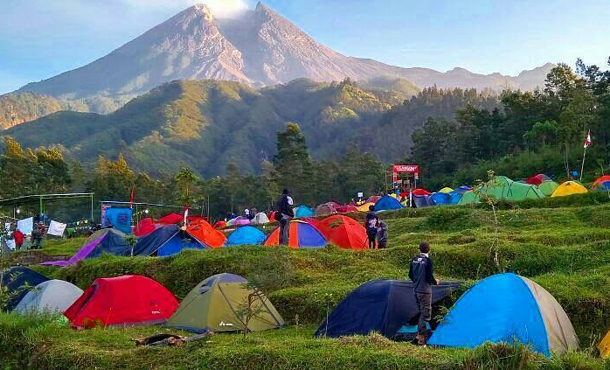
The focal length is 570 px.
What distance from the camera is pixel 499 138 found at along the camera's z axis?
182 feet

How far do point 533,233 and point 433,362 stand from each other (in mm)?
9898

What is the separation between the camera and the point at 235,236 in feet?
68.4

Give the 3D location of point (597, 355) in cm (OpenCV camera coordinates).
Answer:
(383, 223, 729)

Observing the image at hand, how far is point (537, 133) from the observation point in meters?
48.1

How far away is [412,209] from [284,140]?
32.4 m

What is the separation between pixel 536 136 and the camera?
4912 cm

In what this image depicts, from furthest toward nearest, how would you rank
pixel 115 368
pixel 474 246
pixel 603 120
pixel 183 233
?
pixel 603 120, pixel 183 233, pixel 474 246, pixel 115 368

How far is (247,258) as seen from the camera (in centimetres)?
1322

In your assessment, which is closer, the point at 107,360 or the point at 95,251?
the point at 107,360

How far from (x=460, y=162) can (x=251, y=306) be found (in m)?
49.3

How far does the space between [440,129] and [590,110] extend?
15.8 metres

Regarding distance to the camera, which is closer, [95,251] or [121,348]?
[121,348]

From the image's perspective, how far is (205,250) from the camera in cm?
1444

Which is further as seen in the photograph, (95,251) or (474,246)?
(95,251)

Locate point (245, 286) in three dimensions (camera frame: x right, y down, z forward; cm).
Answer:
(-94, 160, 909)

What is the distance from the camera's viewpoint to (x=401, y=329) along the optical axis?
28.6 feet

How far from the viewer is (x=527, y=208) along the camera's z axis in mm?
19973

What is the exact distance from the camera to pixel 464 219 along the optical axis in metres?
18.2

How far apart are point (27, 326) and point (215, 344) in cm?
267

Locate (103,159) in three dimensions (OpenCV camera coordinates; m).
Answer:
(-23.65, -3.03, 68.25)

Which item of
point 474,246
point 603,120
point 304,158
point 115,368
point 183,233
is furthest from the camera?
point 304,158

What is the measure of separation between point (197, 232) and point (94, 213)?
4289 centimetres
